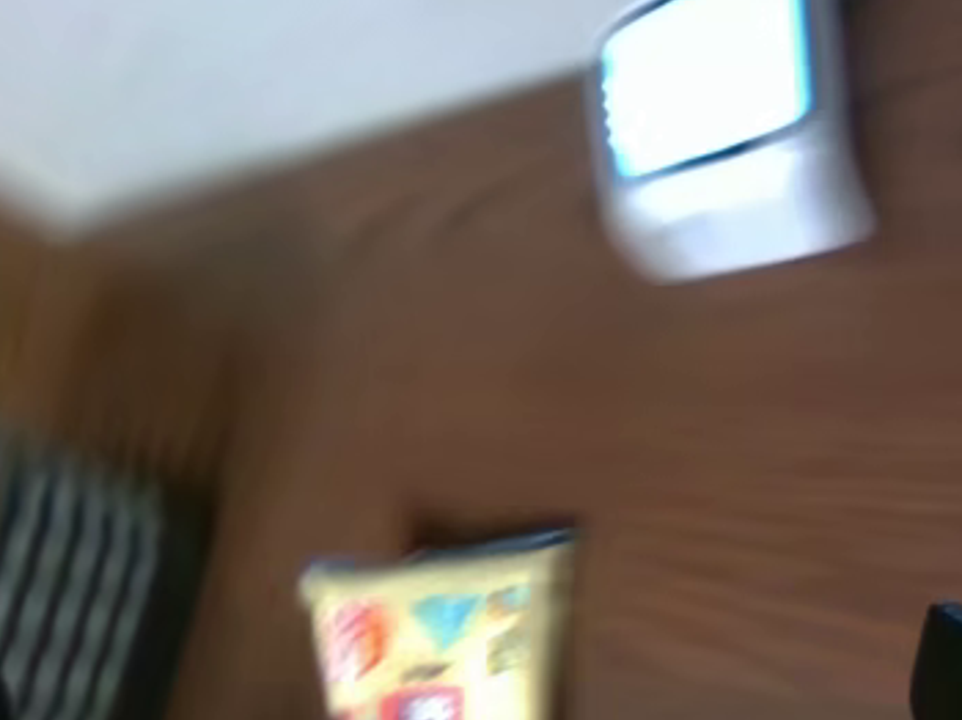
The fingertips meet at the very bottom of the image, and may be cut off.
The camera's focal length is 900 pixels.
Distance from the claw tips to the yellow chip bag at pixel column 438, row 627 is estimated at 33.8cm.
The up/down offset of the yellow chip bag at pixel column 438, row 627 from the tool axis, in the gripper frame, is 21.1cm down.
